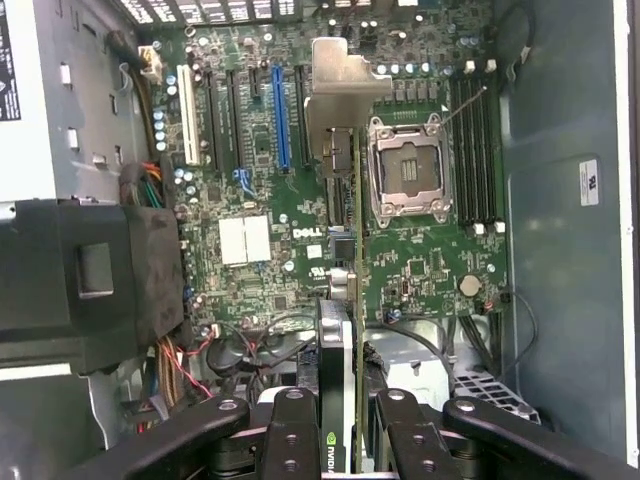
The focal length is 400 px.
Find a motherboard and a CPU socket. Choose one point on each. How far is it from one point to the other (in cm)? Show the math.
Motherboard: at (270, 222), depth ≈ 36.5 cm
CPU socket: at (407, 154), depth ≈ 36.6 cm
Gap in the image plane ≈ 14.2 cm
Depth gap = 36.6 − 36.5 = 0.1 cm
Distance = √(gap in the image plane² + depth gap²) = √(14.2² + 0.1²) = 14.2 cm
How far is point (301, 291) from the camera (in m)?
0.371
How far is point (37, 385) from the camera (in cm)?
23.3
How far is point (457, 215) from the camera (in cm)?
37.4
